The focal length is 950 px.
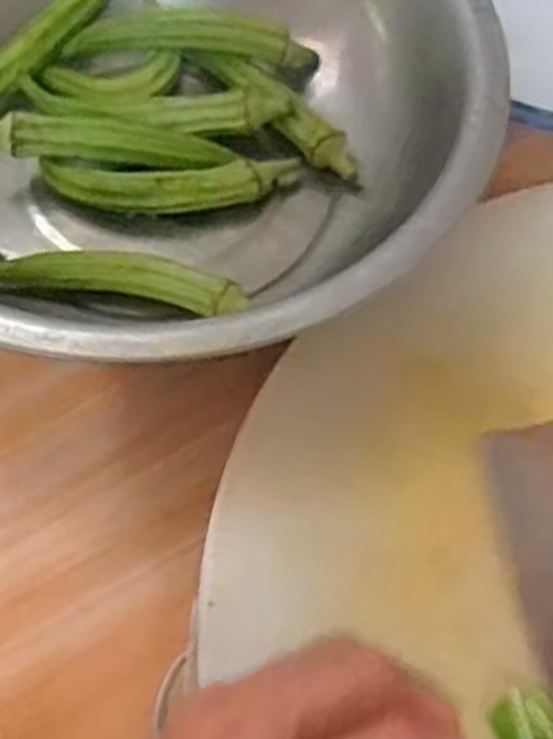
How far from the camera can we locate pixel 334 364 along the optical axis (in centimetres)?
38.2

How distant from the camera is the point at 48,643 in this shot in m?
0.361

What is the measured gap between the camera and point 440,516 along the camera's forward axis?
1.203 ft

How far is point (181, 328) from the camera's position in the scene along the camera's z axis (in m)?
0.341

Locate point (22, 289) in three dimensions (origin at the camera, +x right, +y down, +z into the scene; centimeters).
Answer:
(-11.1, -3.4, 41.7)

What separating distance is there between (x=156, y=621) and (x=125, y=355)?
0.353 ft

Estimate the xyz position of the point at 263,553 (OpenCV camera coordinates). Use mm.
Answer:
(-5, 71, 354)

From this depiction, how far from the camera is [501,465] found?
28.6 centimetres

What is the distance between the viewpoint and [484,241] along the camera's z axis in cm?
40.7

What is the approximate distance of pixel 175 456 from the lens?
39.9 cm

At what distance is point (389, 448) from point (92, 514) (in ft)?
0.409

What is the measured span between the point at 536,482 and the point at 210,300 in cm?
17.6

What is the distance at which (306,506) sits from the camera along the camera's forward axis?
0.364 meters

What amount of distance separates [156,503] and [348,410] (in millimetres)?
88

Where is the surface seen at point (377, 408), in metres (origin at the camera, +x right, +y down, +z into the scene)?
(0.040, 0.017, 0.380)

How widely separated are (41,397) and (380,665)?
0.203 meters

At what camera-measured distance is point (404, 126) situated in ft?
1.472
